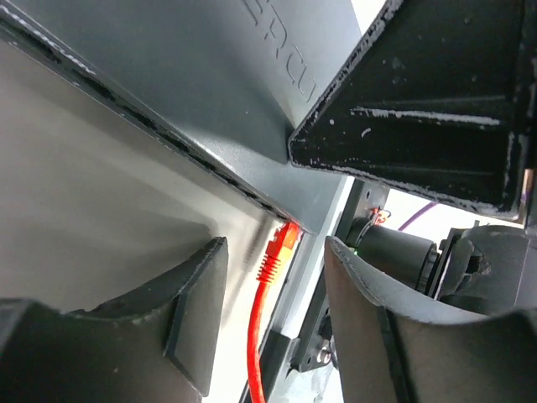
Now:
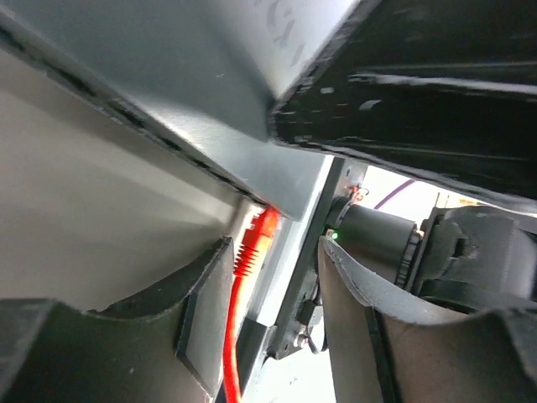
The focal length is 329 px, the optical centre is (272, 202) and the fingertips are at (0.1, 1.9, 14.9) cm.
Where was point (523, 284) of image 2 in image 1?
out of view
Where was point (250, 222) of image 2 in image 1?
[273, 235]
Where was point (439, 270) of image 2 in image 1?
[454, 286]
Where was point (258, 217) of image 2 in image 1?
[280, 231]
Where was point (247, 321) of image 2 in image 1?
[271, 333]
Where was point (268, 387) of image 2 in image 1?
[292, 399]
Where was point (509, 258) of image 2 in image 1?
[522, 274]
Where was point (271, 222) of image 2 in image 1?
[292, 235]
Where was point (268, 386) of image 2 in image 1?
[292, 398]
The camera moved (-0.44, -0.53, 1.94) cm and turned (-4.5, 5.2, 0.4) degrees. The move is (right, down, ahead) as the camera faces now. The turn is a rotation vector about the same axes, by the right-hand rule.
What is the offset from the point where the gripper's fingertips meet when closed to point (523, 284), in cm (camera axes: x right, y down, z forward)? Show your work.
In image 1: out of view, so can't triangulate
Depth ~ 17.6 cm
Right of the camera ~ 13.6 cm
Down from the camera ~ 4.5 cm
From the fingertips = (right, down, depth) - fingertips = (13.6, 4.5, 17.6) - (0.1, 1.9, 14.9) = (13.5, 2.6, 2.7) cm
Would closing now pinch that exact spot? no
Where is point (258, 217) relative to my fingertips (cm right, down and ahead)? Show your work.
In image 1: (280, 231)
Lens distortion: small
Corrected for the turn = (280, 231) rotated by (4.5, -5.2, -0.4) degrees = (250, 205)
Parallax in y = 205 - 217 = -12 px
Pixels from centre = 205 - 202 = 3 px
Depth = (focal length * move down - pixels from centre * move ahead) / parallax = (329 * (-0.53) - 3 * 1.94) / (-12) = (-174.37 - 5.82) / (-12) = -180.19 / (-12) = 15.0 cm
Right of the camera = (x - centre x) * depth / focal length = (258 - 272) * 15.0 / 329 = -0.6 cm
Down from the camera = (y - centre y) * depth / focal length = (217 - 202) * 15.0 / 329 = 0.7 cm
From the fingertips = (right, down, depth) - fingertips = (-0.6, 0.7, 15.0) - (0.1, 1.9, 14.9) = (-0.7, -1.2, 0.1) cm
Would closing now pinch that exact spot? maybe
